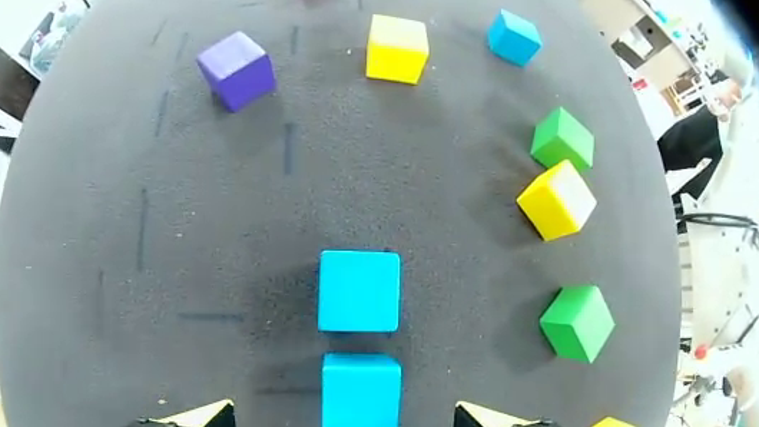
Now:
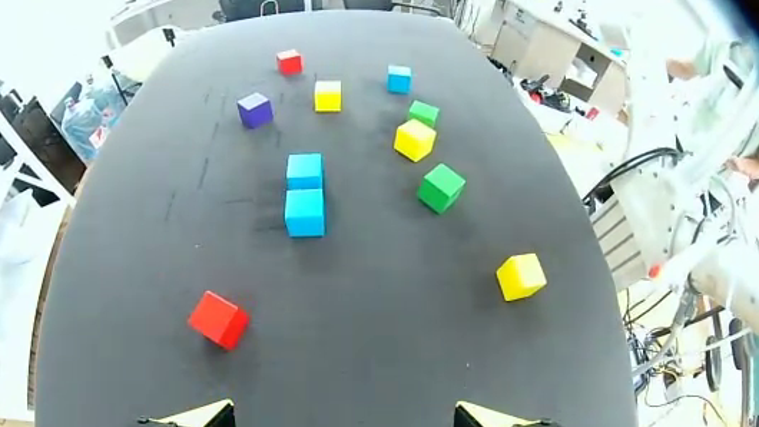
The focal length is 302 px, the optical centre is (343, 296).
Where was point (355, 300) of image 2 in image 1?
out of view
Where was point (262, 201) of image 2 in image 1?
[262, 320]
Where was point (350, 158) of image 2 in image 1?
[439, 217]
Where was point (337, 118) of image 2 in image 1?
[408, 96]
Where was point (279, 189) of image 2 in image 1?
[296, 293]
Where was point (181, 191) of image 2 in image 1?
[110, 265]
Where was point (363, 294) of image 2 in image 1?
out of view
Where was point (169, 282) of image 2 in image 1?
out of view
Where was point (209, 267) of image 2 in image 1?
out of view
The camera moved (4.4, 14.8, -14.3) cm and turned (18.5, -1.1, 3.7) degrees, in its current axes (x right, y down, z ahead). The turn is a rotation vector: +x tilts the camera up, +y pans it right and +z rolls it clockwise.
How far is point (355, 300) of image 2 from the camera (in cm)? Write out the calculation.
In image 1: out of view, so can't triangulate
Estimated depth ~ 23.9 cm
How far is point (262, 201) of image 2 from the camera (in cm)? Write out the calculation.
In image 1: (262, 320)
Lens distortion: small
Corrected for the turn = (262, 320) rotated by (-18.5, 1.1, -3.7) degrees = (267, 430)
Shift in y = 430 - 201 = 229 px
Pixels from centre = 430 - 296 = 134 px
Depth = (focal length * move down - pixels from centre * move ahead) / shift = (302 * 14.8 - 134 * (-14.3)) / 229 = (4469.6 - (-1916.2)) / 229 = 6385.8 / 229 = 27.9 cm
